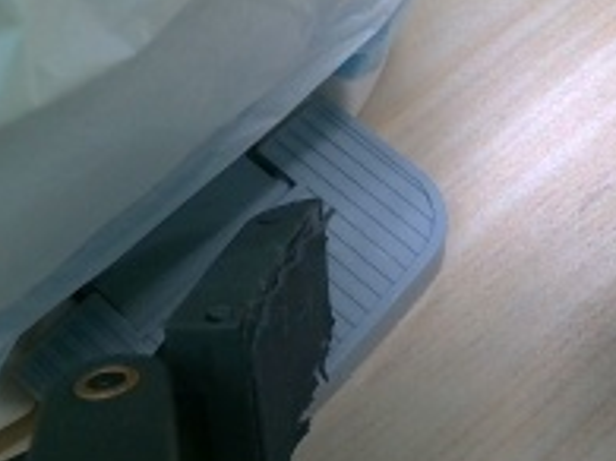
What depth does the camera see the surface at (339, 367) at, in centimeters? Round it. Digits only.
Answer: 11
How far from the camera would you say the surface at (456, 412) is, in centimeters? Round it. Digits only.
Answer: 11
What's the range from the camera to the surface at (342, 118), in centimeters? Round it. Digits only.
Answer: 13
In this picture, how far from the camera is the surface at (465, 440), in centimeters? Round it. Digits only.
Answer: 11
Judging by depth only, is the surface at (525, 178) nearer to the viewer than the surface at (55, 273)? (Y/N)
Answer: N.
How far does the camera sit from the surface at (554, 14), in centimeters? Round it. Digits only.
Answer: 15
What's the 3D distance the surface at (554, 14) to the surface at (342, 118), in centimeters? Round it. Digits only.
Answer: 6
